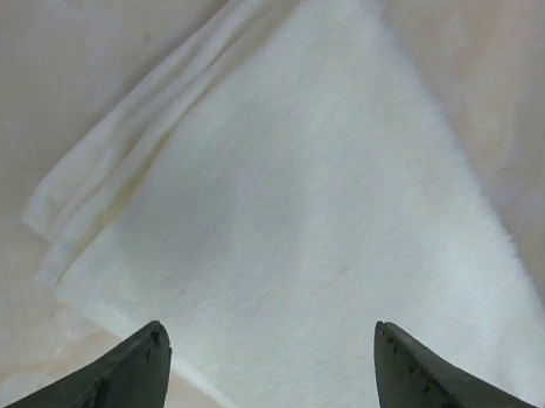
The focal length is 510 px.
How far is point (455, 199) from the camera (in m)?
0.253
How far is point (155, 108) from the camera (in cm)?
18.3
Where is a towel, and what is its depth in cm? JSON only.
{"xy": [260, 212], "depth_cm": 21.3}
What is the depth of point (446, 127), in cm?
23.5
